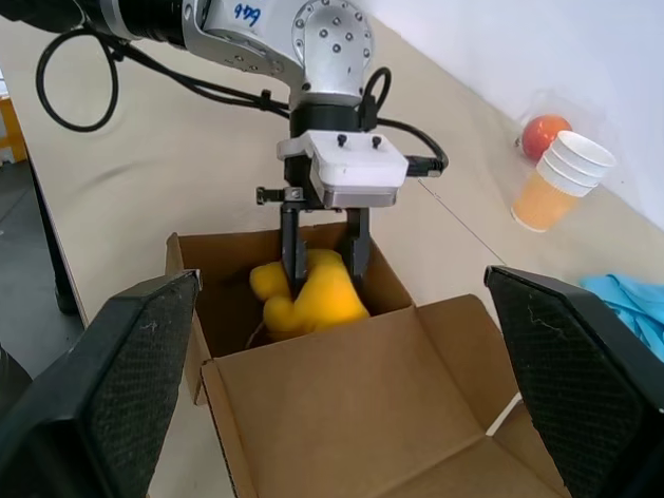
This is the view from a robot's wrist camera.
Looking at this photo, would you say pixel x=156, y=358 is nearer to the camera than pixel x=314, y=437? yes
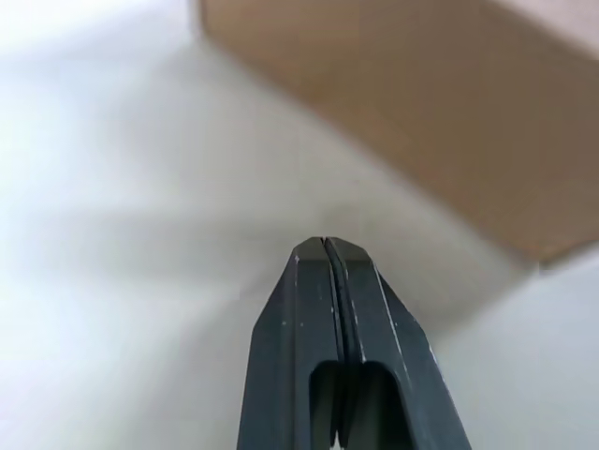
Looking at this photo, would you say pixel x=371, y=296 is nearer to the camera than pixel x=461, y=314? yes
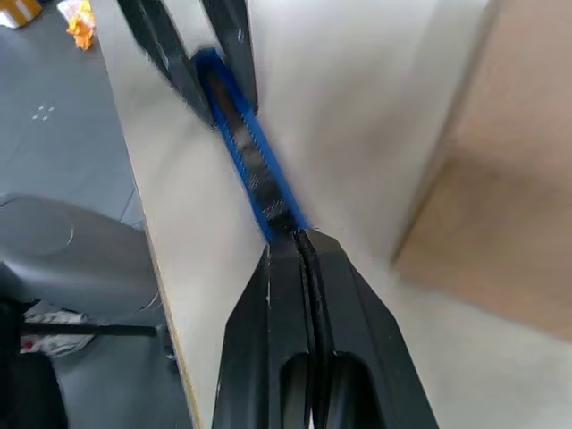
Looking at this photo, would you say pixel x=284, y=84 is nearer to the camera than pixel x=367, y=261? no
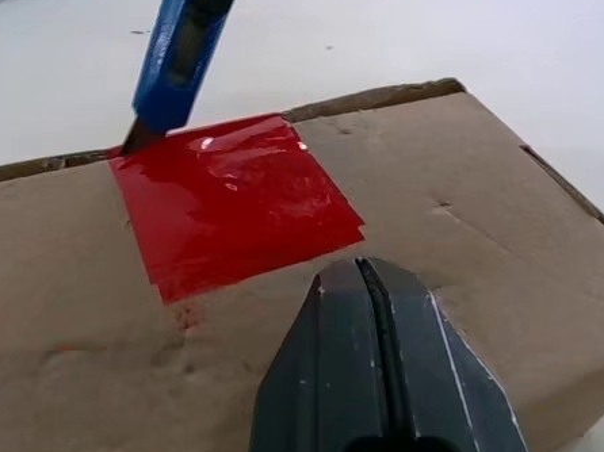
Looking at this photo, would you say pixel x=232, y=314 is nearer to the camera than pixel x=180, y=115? yes
